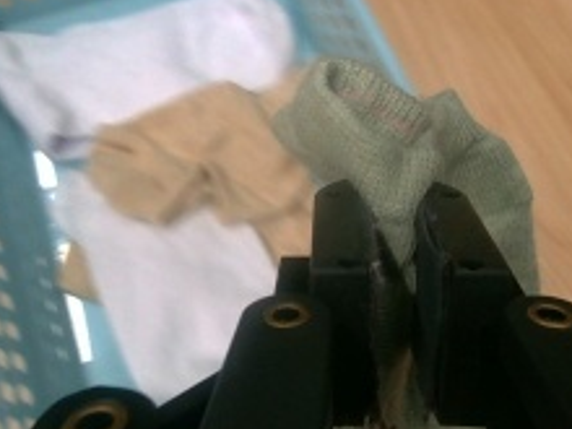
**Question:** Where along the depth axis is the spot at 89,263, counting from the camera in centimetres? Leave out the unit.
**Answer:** 27.7

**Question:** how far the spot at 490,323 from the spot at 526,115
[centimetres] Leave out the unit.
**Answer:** 29.8

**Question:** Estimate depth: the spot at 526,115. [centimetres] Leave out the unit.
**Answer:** 33.6

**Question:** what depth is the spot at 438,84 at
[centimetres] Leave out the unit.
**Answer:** 34.4

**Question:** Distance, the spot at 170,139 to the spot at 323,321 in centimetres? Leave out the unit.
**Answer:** 25.2

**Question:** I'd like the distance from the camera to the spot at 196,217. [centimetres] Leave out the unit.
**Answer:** 27.8

